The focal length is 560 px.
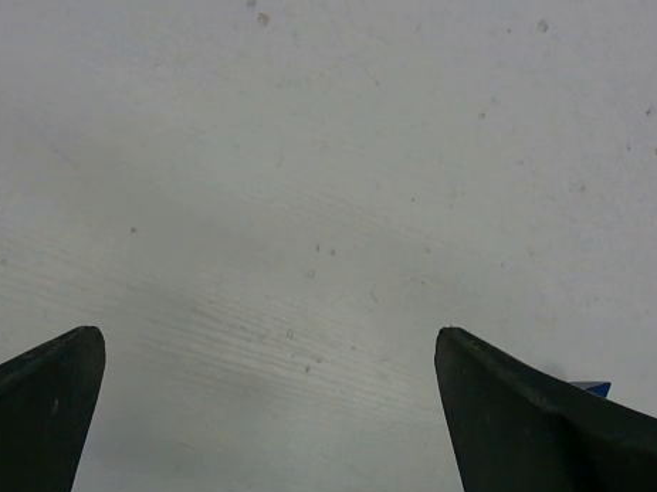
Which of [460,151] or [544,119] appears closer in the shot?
[460,151]

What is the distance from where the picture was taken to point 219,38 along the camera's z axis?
10.99 inches

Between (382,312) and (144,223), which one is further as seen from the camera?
(382,312)

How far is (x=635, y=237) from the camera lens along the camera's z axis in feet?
1.114

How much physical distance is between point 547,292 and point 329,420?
0.143 m

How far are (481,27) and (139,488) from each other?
1.012 feet

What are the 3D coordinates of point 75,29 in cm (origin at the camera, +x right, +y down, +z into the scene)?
(-11.8, -10.1, 25.6)

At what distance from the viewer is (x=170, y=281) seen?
0.242 metres

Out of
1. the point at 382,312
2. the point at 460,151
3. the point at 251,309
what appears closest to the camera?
the point at 251,309

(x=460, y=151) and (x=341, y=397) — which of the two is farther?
(x=460, y=151)

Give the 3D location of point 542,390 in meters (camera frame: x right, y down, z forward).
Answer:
(0.038, 0.026, 0.099)

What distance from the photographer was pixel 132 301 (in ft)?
0.769

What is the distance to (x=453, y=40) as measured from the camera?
1.079 feet

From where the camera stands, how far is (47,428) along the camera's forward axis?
10.9 cm

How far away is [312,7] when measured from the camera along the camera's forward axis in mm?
302

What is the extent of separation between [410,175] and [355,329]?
8.9 centimetres

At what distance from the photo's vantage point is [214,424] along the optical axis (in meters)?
0.233

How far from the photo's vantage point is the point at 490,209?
0.309 m

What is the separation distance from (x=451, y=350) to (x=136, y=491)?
153 mm

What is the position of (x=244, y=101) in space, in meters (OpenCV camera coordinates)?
(-0.042, -0.071, 0.275)

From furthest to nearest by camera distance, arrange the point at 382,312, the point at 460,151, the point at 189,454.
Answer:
the point at 460,151, the point at 382,312, the point at 189,454

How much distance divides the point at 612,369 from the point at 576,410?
255mm

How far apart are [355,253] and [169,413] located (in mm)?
115
